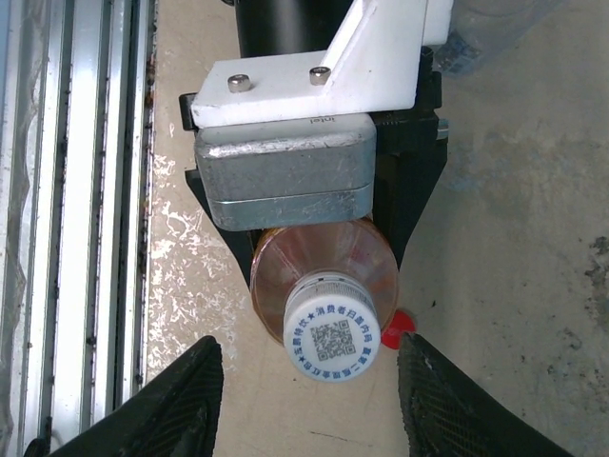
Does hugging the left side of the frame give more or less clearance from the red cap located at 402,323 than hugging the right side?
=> More
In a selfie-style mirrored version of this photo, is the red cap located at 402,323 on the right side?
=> No
